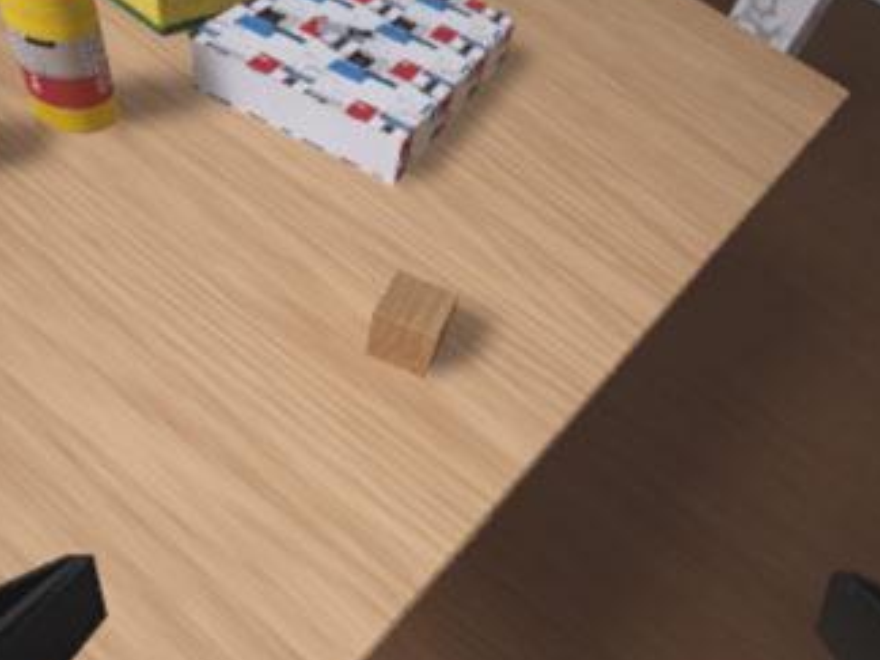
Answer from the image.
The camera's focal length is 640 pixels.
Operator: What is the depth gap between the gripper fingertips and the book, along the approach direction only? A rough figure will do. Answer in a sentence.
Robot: It's 381 millimetres.
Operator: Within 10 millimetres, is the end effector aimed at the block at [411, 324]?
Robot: nope
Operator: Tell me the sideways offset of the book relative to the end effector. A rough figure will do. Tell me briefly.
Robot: Approximately 77 millimetres left.
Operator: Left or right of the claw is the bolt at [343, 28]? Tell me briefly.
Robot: Left, as far as I can tell.
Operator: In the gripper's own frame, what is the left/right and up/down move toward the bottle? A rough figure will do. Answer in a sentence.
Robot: Shift it 206 millimetres left and 119 millimetres up.
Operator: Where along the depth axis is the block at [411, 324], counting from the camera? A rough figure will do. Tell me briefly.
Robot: 306 millimetres, roughly.
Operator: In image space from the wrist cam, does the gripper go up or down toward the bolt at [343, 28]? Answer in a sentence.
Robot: Go up.
